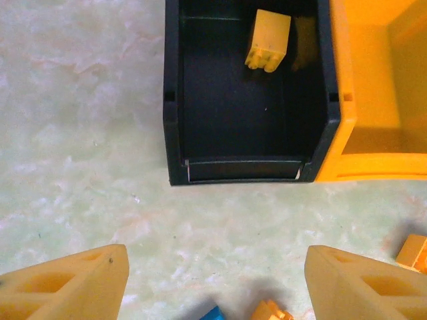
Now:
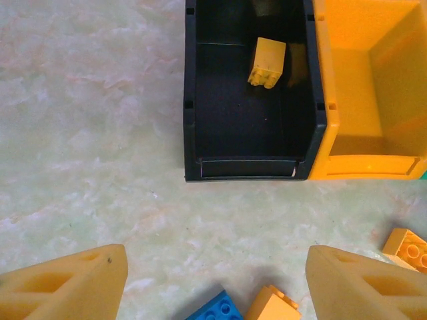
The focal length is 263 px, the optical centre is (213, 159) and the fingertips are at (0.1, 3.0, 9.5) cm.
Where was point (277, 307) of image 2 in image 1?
out of view
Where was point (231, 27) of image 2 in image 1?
out of view
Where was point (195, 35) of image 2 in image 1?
[178, 10]
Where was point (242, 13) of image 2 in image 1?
out of view
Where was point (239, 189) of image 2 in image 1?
[234, 191]
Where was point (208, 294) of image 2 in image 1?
[199, 311]
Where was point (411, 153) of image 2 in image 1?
out of view
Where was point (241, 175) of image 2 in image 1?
[236, 177]
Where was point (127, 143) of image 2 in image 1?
[103, 138]
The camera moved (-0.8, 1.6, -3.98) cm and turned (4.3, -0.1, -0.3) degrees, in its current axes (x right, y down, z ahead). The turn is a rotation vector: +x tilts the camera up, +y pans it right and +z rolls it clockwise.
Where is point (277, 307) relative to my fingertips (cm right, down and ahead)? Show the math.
Same point in image 1: out of view, so can't triangulate
Depth ≈ 23.1 cm
Right of the camera = (x - centre x) * depth / focal length = (277 - 213) * 23.1 / 263 = 5.6 cm
Down from the camera = (y - centre y) * depth / focal length = (307 - 159) * 23.1 / 263 = 13.0 cm
From the fingertips = (right, down, depth) - fingertips = (5.6, 13.0, 23.1) - (0.1, 3.0, 9.5) = (5.5, 10.0, 13.6) cm
Would the fingertips close on that exact spot? no
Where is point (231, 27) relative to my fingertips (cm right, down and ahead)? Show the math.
Same point in image 1: out of view, so can't triangulate
Depth ≈ 28.7 cm
Right of the camera ≈ 1.9 cm
Down from the camera ≈ -14.6 cm
From the fingertips = (right, down, depth) - fingertips = (1.9, -14.6, 28.7) - (0.1, 3.0, 9.5) = (1.8, -17.6, 19.2) cm
Would the fingertips close on that exact spot? no
